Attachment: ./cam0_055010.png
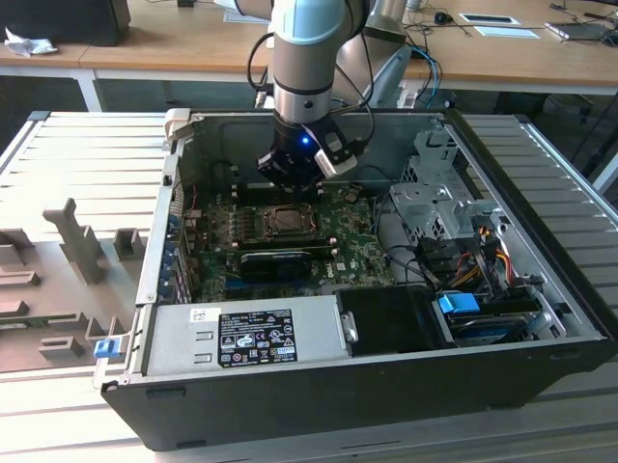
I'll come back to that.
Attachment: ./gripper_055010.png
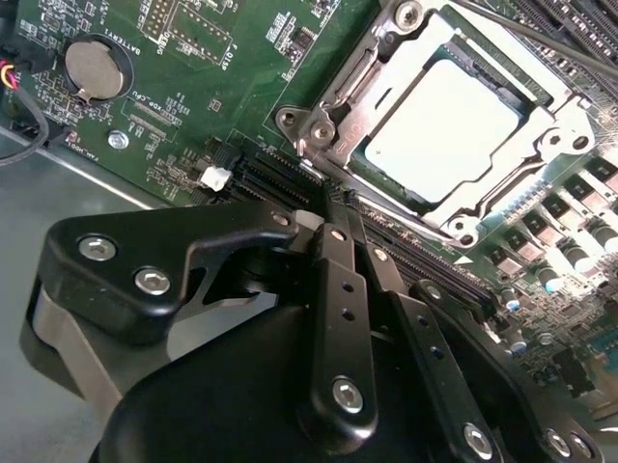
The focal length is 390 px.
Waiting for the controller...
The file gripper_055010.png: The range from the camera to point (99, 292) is 64 mm.
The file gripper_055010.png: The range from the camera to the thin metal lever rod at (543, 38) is 122 mm.
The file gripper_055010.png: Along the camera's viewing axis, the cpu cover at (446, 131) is 134 mm out.
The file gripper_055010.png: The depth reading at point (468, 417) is 69 mm.
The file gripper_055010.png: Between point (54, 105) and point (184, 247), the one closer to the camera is point (184, 247).
